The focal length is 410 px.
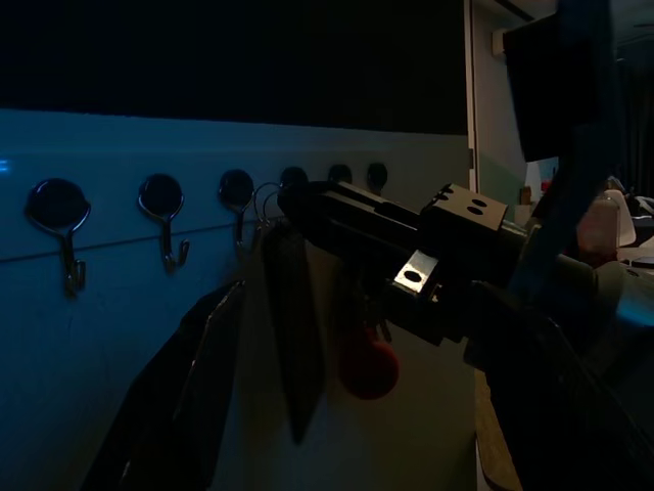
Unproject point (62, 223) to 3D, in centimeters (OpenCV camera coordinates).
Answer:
(-9.3, -0.9, 14.4)

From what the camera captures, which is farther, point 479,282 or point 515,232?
point 515,232

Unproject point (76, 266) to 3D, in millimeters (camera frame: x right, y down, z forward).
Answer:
(-93, 7, 151)

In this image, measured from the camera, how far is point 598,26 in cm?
10.7

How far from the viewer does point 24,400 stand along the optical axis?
0.471 ft

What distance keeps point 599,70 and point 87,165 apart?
0.170m

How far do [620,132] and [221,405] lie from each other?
5.13 inches

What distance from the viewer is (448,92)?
38.4 centimetres

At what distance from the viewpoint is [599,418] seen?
2.44 inches

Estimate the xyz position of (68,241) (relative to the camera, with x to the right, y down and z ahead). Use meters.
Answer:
(-0.093, -0.002, 0.147)

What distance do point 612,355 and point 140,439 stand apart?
0.554 ft

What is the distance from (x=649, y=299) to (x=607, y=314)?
1.6cm

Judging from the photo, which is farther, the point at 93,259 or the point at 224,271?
the point at 224,271

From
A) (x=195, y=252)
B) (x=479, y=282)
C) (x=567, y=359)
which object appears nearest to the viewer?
(x=567, y=359)

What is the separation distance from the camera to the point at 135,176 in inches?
6.48

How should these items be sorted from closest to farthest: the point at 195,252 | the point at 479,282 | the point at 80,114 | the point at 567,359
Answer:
the point at 567,359 < the point at 479,282 < the point at 80,114 < the point at 195,252

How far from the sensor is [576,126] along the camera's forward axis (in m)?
0.122

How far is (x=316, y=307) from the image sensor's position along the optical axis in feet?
0.831

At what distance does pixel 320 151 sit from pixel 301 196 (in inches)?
3.06

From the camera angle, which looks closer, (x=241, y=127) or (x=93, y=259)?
(x=93, y=259)

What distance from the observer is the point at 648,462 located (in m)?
0.056

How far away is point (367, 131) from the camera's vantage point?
288 millimetres

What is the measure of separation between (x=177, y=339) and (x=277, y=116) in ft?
0.558
